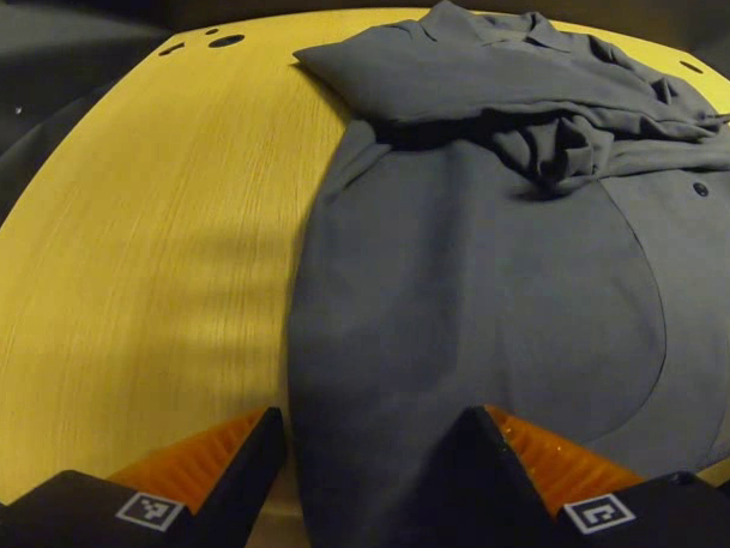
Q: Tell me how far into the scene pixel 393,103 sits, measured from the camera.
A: about 9.4 inches
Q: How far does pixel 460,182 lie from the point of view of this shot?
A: about 8.2 inches
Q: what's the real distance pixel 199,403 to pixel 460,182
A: about 7.4 inches
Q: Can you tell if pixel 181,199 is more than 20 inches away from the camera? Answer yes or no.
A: no
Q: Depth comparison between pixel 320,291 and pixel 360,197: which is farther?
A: pixel 360,197
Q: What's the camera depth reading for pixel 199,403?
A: about 5.8 inches
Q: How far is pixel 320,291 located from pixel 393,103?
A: about 6.4 inches
